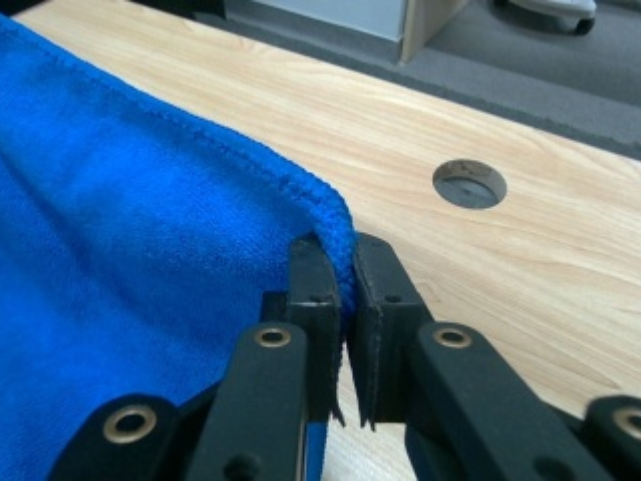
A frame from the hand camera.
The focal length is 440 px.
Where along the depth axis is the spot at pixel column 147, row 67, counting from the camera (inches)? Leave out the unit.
16.3
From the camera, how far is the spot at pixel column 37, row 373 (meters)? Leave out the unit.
0.204
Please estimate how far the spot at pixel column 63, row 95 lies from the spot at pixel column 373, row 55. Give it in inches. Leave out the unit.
59.1
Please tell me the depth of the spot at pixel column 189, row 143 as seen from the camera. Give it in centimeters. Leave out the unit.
15.7
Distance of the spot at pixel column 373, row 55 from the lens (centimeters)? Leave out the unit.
153.0
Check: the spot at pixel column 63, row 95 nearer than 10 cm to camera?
Nope
